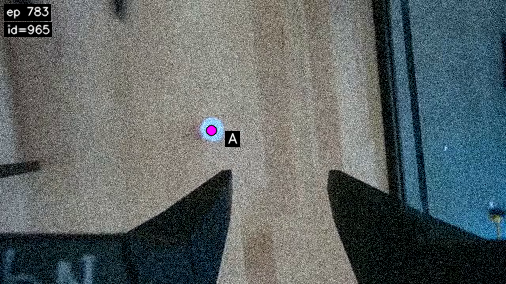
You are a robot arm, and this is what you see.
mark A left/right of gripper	left
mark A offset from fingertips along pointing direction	17.3 cm
